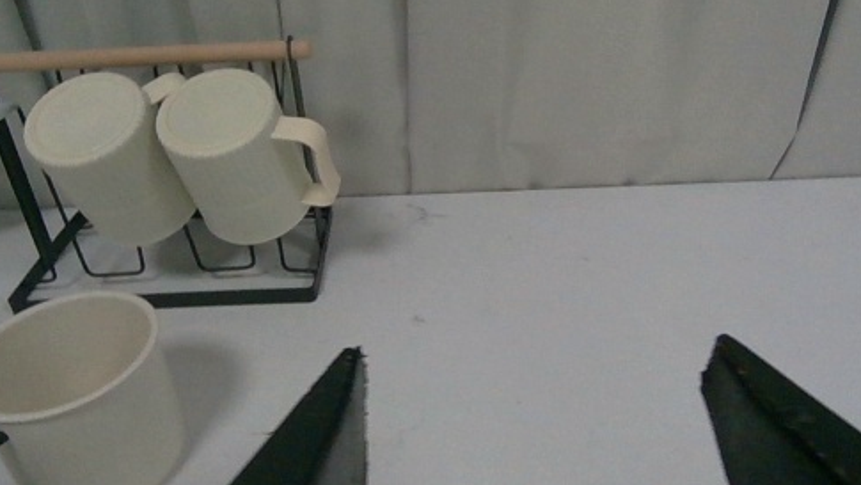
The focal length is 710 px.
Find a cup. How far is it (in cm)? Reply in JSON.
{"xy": [68, 459], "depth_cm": 33.4}
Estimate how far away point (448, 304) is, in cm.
51.9
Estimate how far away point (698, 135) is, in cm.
62.2
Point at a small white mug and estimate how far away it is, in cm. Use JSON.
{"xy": [87, 130], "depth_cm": 42.7}
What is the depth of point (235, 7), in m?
0.527
